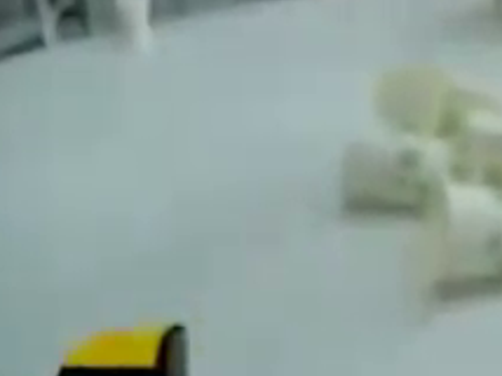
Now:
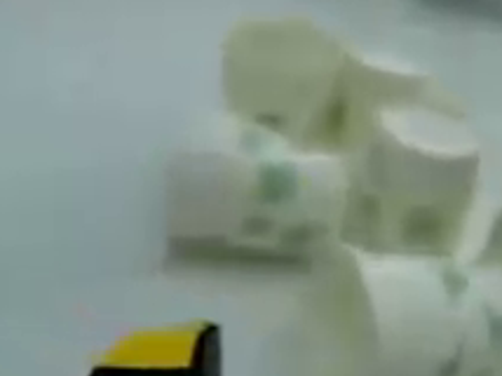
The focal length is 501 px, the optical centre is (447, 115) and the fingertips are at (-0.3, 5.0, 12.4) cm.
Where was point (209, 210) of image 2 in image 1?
[371, 176]
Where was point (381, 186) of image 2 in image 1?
[464, 152]
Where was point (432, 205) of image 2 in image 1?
[500, 163]
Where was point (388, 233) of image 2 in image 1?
[473, 180]
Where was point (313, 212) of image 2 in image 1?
[431, 173]
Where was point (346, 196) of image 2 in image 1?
[450, 161]
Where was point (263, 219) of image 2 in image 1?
[402, 178]
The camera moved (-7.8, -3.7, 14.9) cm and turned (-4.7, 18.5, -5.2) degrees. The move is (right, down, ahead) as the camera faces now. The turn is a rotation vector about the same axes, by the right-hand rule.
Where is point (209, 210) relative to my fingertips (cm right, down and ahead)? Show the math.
Match in image 1: (371, 176)
Lens distortion: too large to triangulate
Depth ≈ 20.4 cm
Right of the camera ≈ -10.7 cm
Down from the camera ≈ 4.3 cm
Offset = (right, down, depth) - fingertips = (-10.7, 4.3, 20.4) - (-0.3, 5.0, 12.4) = (-10.4, -0.7, 8.0) cm
Between the fingers? no
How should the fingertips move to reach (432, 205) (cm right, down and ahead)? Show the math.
Match in image 1: (500, 163)
Lens distortion: small
Without the rotation = (500, 163) rotated by (4.7, -18.5, 5.2) degrees = (334, 119)
Parallax in x = 334 - 432 = -98 px
Pixels from centre = 334 - 447 = -113 px
Depth = (focal length * move right - pixels from centre * move ahead) / parallax = (501 * (-7.8) - (-113) * 14.9) / (-98) = (-3907.8 - (-1683.7)) / (-98) = -2224.1 / (-98) = 22.7 cm
Right of the camera = (x - centre x) * depth / focal length = (432 - 447) * 22.7 / 501 = -0.7 cm
Down from the camera = (y - centre y) * depth / focal length = (205 - 115) * 22.7 / 501 = 4.1 cm
Offset = (right, down, depth) - fingertips = (-0.7, 4.1, 22.7) - (-0.3, 5.0, 12.4) = (-0.4, -0.9, 10.3) cm
Between the fingers? no
